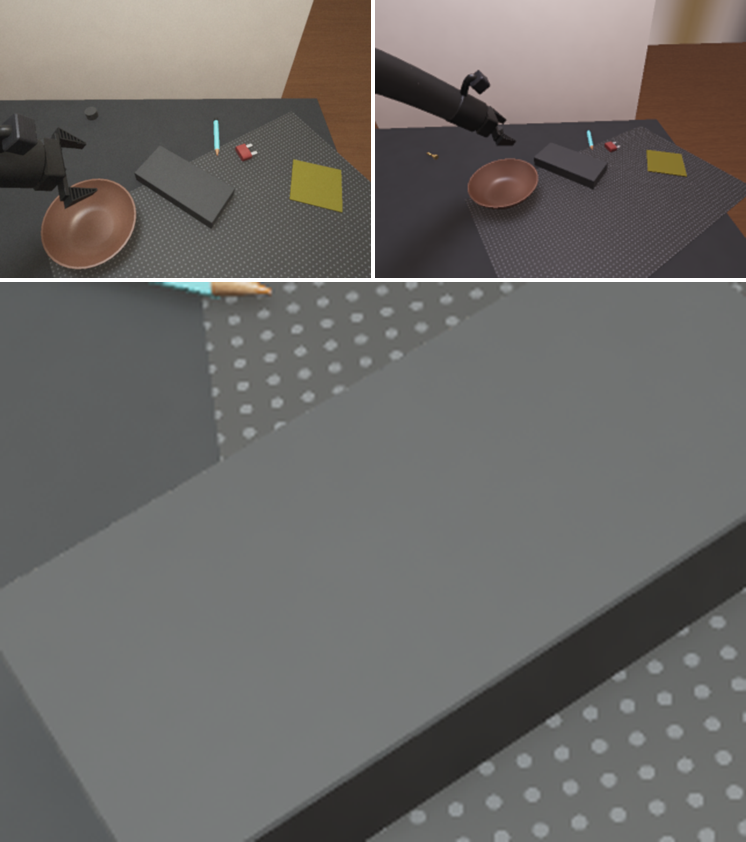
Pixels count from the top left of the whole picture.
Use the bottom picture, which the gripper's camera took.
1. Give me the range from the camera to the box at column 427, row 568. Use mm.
303 millimetres
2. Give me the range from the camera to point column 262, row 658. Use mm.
295 millimetres
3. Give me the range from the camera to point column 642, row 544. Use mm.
300 millimetres
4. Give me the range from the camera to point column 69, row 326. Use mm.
404 millimetres
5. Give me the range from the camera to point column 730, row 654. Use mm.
316 millimetres
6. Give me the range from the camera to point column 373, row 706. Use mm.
285 millimetres
